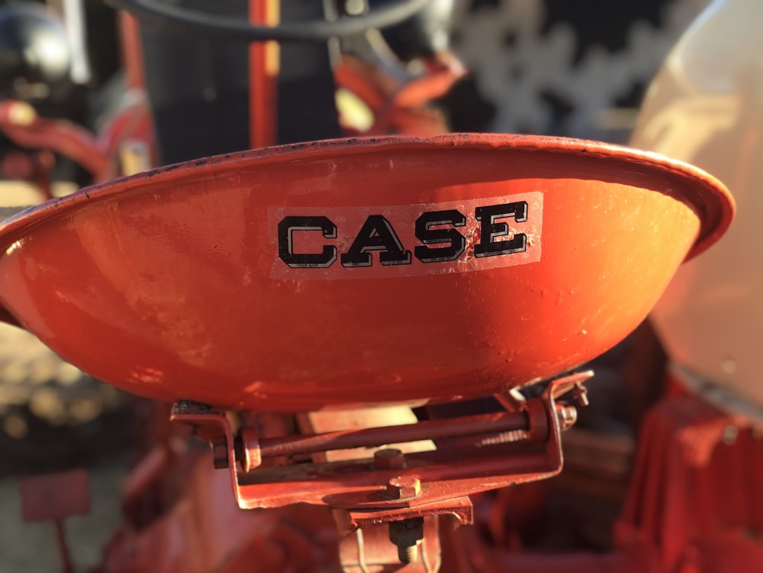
| the metal bracket at column 391, row 481 estimated length | 0.198 metres |
| straight-line distance the metal bracket at column 391, row 481 to the metal rod at column 394, row 435 | 0.030 metres |
| real length of the metal rod | 0.155 metres |
| the case logo span | 0.136 metres |
